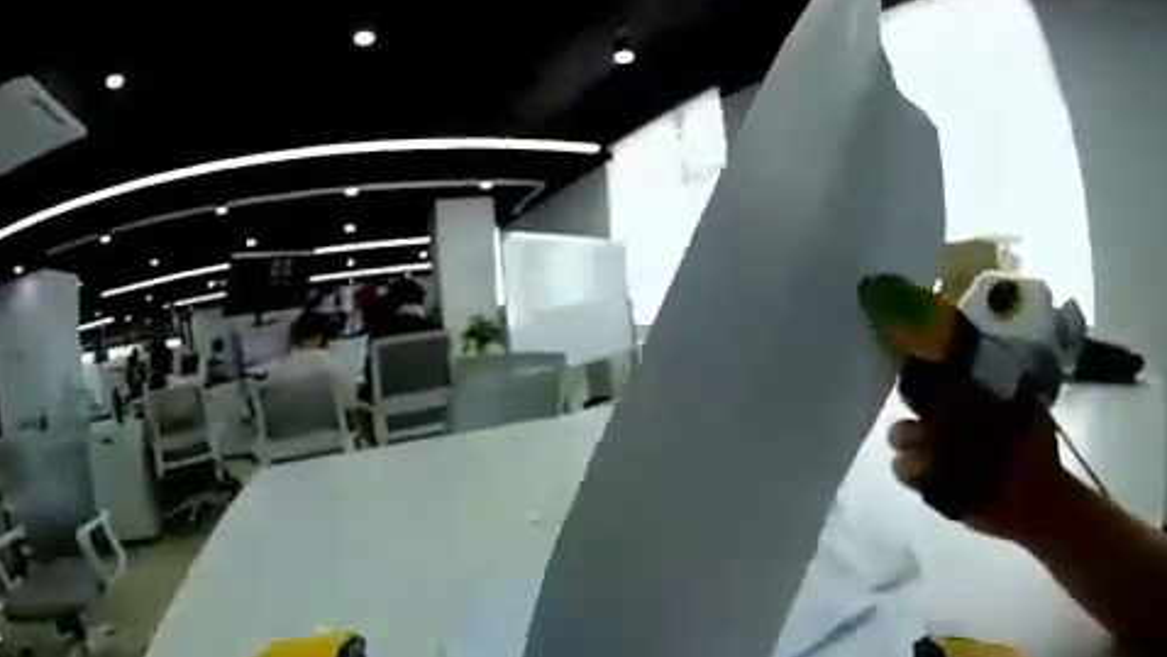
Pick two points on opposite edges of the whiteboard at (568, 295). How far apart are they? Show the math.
Real span ≈ 58.9 cm
Opposite edges: (568, 235), (568, 362)
Span in the image = 362 − 235 = 127 px
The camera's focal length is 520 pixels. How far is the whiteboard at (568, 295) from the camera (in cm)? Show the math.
Depth = focal length × real span / span in the image = 520 × 58.9 / 127 = 241.2 cm
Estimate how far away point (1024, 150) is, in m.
1.640
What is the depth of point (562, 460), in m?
0.841
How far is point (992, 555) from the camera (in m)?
0.378
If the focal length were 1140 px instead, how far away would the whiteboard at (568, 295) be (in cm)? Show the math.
Depth = focal length × real span / span in the image = 1140 × 58.9 / 127 = 528.7 cm
